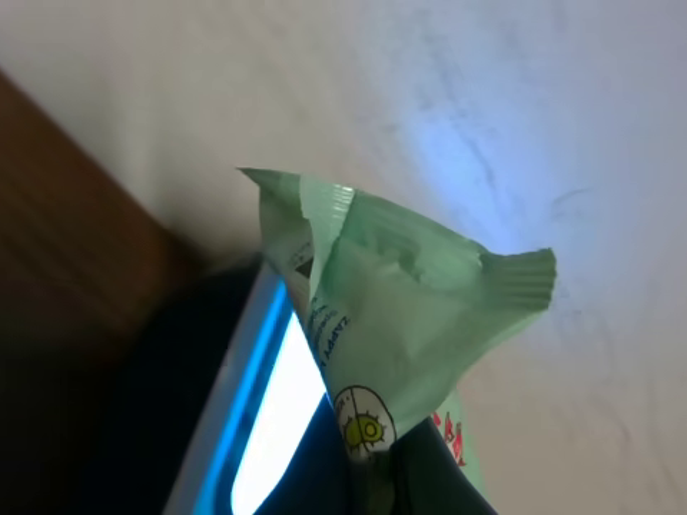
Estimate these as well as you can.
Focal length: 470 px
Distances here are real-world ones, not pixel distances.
The Euclidean distance from the spot at pixel (617, 37) to the spot at pixel (634, 464) measures 283 mm.
Between the spot at pixel (617, 37) and the spot at pixel (634, 464), the greater distance from the camera belongs to the spot at pixel (634, 464).
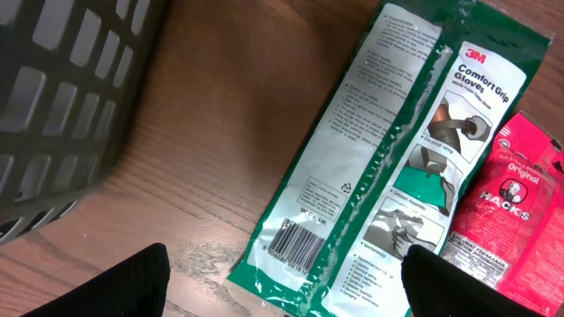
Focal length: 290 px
The Euclidean distance from the spot at pixel (502, 221) to the spot at pixel (18, 180) measures 298 mm.
Between the spot at pixel (502, 221) and the spot at pixel (18, 180), the greater distance from the camera belongs to the spot at pixel (502, 221).
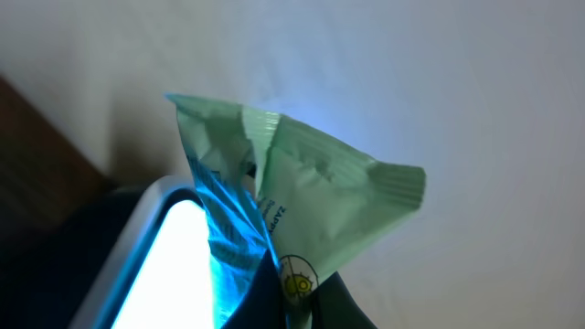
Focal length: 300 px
The Euclidean distance from the spot at pixel (547, 164) to the spot at pixel (205, 79) measures 248 mm.
Between the spot at pixel (505, 148) and the spot at pixel (280, 241), the greater distance from the camera belongs to the spot at pixel (505, 148).
